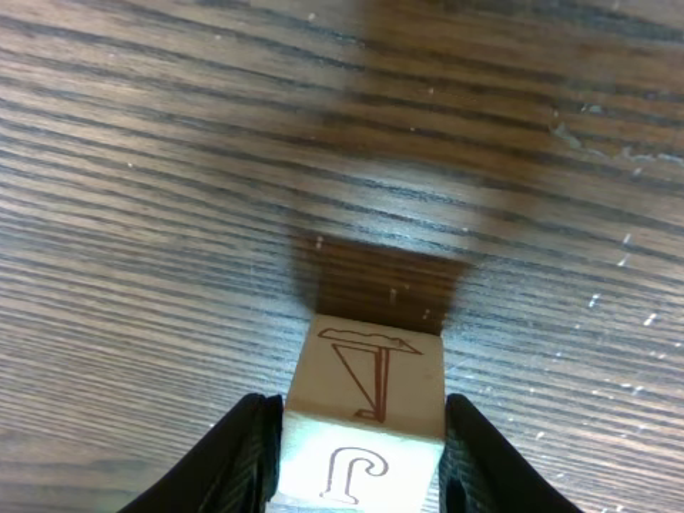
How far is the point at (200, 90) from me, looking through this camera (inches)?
about 3.4 inches
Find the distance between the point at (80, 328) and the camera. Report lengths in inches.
about 5.0 inches
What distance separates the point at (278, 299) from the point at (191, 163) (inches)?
about 1.4 inches
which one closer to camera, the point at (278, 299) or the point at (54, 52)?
the point at (54, 52)
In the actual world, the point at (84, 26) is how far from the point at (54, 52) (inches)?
about 0.3 inches
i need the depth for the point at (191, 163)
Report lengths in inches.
about 3.7 inches
